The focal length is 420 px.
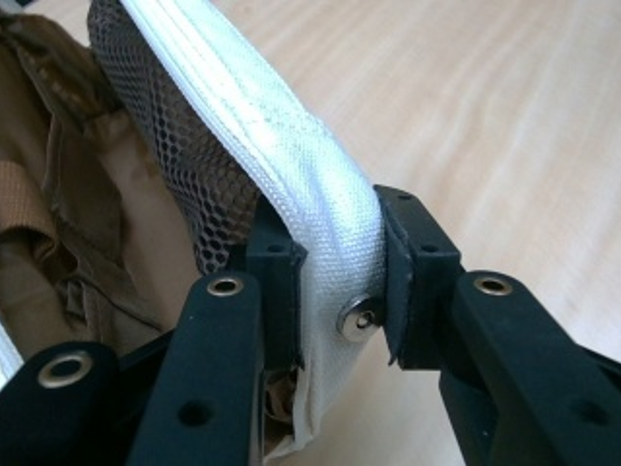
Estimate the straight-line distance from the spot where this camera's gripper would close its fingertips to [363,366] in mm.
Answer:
71

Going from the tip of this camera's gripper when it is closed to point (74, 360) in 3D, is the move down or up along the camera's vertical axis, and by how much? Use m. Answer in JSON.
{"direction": "down", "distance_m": 0.017}

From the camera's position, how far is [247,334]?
0.210ft

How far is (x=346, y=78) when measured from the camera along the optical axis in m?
0.26

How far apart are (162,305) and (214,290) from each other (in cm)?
12.4

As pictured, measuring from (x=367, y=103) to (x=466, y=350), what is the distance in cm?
19.4

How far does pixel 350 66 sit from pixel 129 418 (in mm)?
244

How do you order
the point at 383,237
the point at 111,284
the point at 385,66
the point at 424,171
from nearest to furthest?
the point at 383,237 < the point at 111,284 < the point at 424,171 < the point at 385,66

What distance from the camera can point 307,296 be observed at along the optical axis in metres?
0.09

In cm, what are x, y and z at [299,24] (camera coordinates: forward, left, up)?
(29.4, 0.8, 14.6)

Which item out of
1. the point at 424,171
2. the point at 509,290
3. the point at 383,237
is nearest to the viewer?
the point at 509,290

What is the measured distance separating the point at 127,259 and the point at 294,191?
0.14 meters

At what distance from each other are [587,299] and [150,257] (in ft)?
0.62

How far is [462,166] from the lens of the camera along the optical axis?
209mm

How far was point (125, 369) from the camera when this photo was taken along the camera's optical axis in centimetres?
6.6

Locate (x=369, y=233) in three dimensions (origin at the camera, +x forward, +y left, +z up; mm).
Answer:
(97, -14, 0)

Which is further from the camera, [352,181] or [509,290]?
[352,181]

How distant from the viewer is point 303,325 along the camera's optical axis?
0.09m

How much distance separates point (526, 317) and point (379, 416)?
0.323 feet

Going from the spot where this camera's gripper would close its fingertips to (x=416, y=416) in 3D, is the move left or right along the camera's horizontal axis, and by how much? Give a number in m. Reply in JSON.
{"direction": "right", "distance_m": 0.029}

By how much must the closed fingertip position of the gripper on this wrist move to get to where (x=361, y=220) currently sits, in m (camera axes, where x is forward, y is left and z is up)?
(-0.014, -0.003, 0.005)

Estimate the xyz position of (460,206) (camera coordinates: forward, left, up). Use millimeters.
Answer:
(196, -70, 12)

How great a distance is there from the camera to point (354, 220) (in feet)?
0.32

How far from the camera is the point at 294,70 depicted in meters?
0.27

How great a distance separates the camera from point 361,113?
23.8 centimetres

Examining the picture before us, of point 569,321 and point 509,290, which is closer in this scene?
point 509,290

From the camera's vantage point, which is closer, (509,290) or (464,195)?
(509,290)
